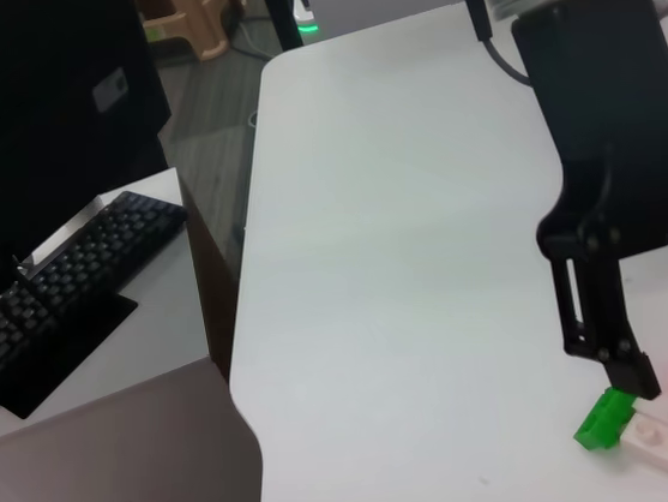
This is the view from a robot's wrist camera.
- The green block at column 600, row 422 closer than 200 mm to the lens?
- No
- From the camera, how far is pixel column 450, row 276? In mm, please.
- 429 mm
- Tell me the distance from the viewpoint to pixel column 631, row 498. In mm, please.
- 310 mm
